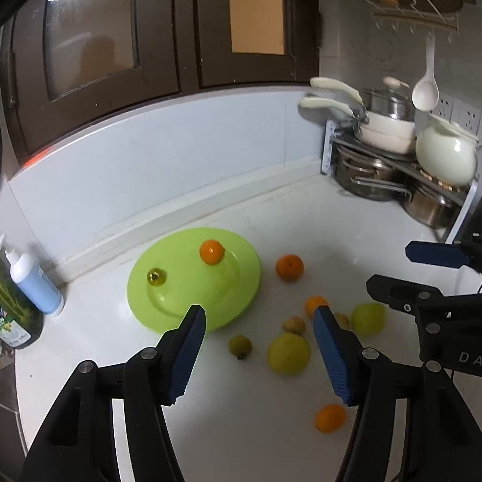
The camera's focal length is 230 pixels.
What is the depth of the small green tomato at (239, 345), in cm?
27.6
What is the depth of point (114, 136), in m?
0.288
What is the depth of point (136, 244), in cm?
42.0
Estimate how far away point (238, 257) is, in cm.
37.4
